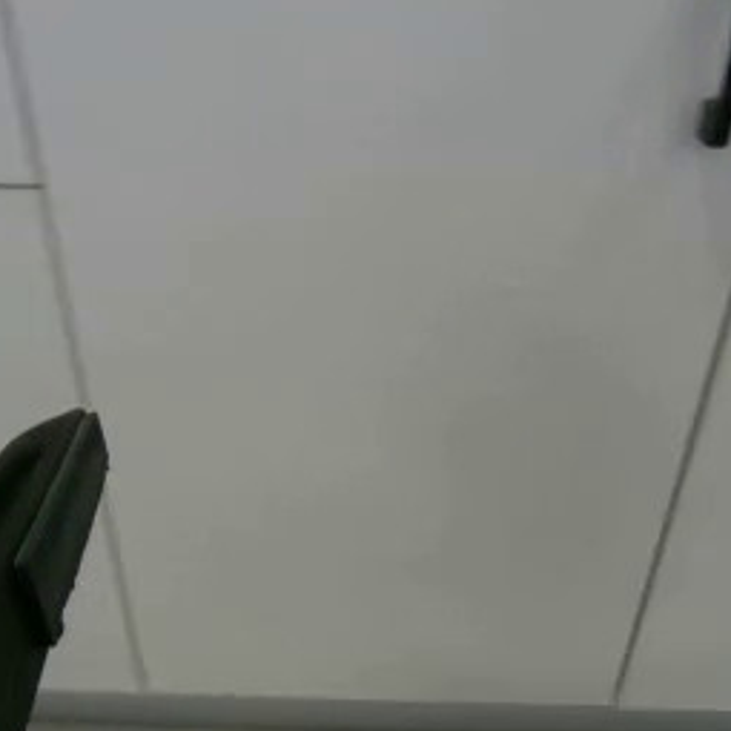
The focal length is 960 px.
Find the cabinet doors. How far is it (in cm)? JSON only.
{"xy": [371, 339], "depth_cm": 58.0}
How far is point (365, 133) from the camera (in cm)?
50.1
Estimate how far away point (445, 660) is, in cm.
76.5
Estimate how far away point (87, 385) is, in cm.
60.1
